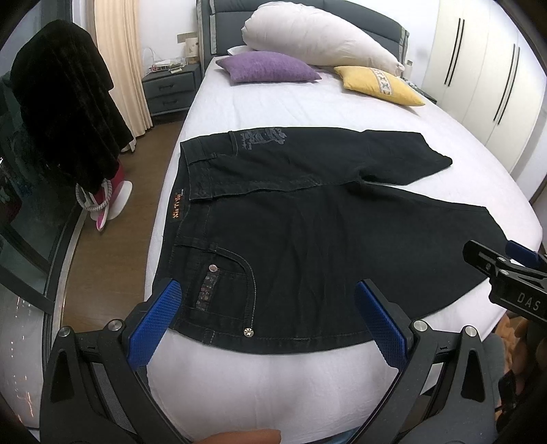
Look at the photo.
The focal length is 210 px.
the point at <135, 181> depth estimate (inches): 48.0
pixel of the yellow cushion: <377, 85>
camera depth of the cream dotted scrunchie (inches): No cream dotted scrunchie visible
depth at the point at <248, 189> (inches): 12.6
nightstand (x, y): <170, 87>
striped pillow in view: False
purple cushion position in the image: <268, 67>
